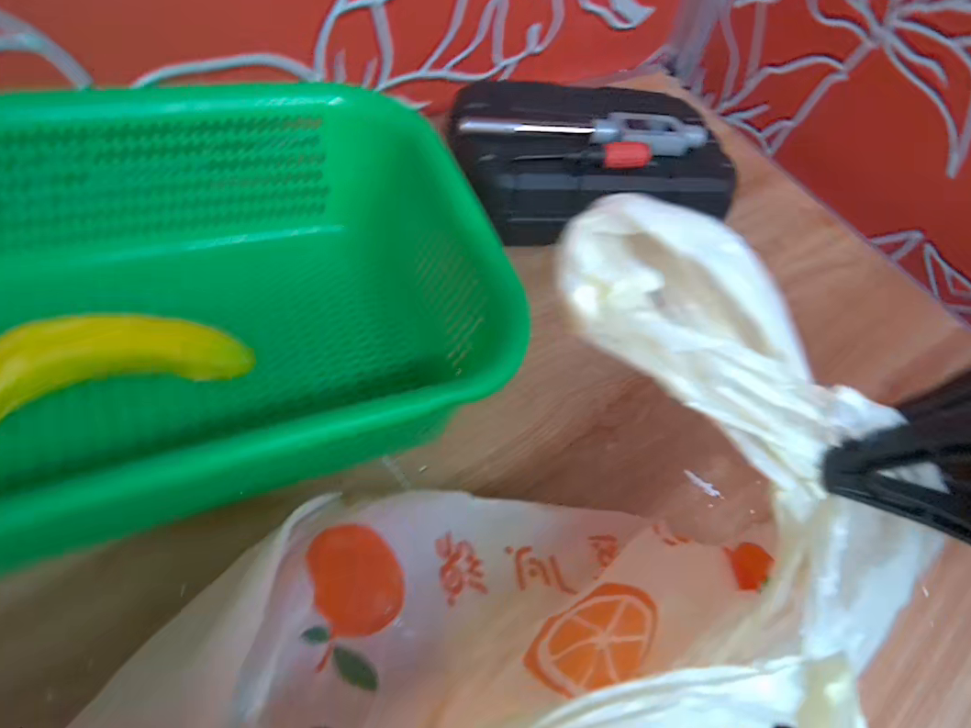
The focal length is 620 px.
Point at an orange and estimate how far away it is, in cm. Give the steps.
Pixel: (591, 644)
Endpoints: (542, 681), (655, 605)
Size in pixels = √((655 - 542)² + (681 - 605)²) = 136 px
Real size ≈ 5.4 cm
Distance from the camera = focal length · real size / size in pixels = 620 · 5.4 / 136 = 24.6 cm
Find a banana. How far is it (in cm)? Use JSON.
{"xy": [40, 357], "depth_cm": 33.7}
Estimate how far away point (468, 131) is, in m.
0.48
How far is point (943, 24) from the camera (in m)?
0.61
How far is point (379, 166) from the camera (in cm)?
44.8
